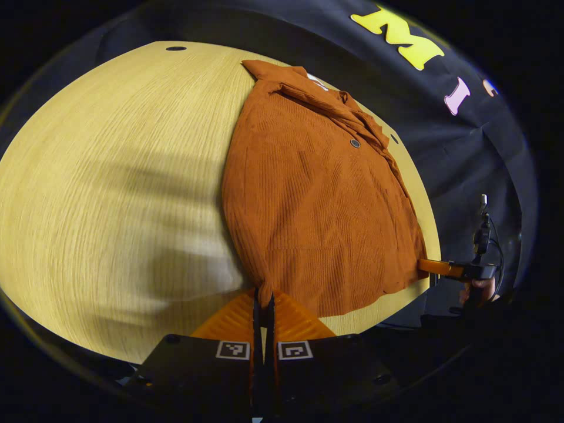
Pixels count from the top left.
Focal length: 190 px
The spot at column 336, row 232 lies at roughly 19.9 cm from the camera.
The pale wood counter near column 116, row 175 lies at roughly 10.0 cm from the camera.
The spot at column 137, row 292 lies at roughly 8.6 cm from the camera.
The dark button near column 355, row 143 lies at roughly 31.8 cm from the camera.
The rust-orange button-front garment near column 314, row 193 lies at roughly 20.2 cm from the camera.
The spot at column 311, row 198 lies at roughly 19.7 cm from the camera.
